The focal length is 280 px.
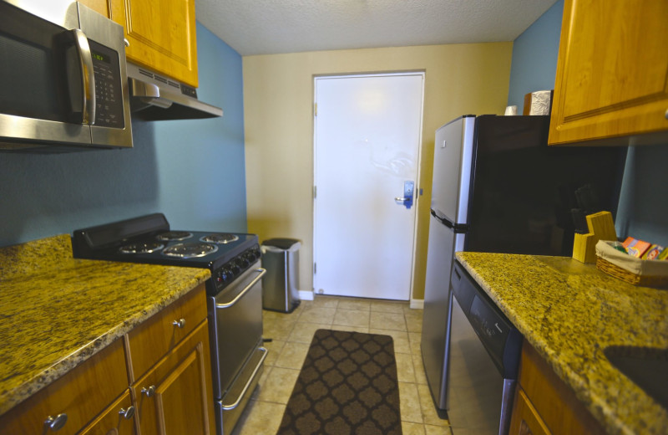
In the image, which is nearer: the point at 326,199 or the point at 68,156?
the point at 68,156

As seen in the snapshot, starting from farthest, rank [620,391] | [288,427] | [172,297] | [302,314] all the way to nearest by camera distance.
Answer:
[302,314], [288,427], [172,297], [620,391]

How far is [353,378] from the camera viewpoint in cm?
184

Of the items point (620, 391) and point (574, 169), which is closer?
point (620, 391)

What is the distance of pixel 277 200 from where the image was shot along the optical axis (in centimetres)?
288

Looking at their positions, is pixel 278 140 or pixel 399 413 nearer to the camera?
pixel 399 413

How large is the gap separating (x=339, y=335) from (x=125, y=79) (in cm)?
212

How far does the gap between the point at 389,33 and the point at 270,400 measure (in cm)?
273

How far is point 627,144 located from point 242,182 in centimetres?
270

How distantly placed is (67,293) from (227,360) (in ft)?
2.30

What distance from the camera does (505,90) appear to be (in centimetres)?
240

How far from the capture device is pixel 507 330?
2.59 ft

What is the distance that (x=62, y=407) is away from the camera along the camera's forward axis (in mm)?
600

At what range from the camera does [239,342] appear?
1417mm

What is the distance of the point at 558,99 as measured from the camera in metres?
1.12

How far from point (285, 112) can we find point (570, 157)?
2.27m

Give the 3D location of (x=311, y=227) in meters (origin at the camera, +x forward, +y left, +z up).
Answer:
(2.86, 0.23, -0.11)

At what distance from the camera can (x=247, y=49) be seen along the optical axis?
100 inches

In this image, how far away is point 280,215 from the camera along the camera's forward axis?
2896 mm

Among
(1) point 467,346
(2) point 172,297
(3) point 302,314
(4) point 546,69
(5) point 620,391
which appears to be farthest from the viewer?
(3) point 302,314

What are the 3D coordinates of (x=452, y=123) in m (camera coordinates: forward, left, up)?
(1.46, -0.62, 0.49)

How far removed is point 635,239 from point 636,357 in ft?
2.48

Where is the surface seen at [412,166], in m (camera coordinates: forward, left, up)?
(2.64, -0.74, 0.48)
